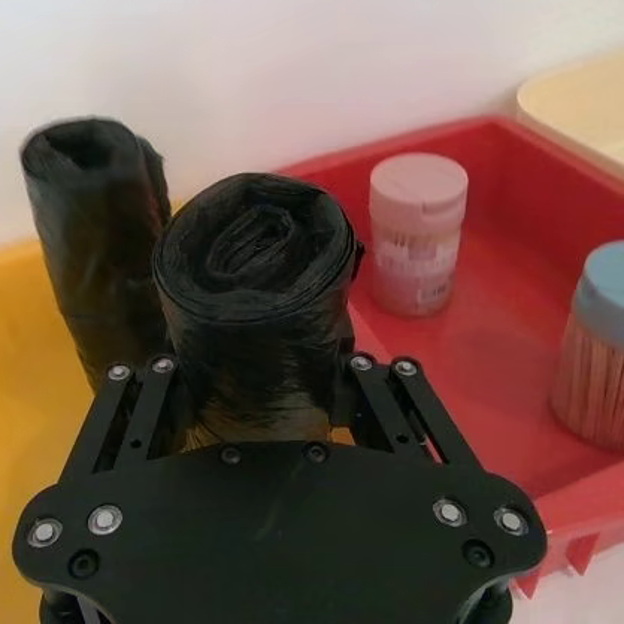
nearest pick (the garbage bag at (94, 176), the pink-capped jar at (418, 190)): The garbage bag
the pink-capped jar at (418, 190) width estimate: 0.047 m
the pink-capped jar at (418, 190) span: 0.096 m
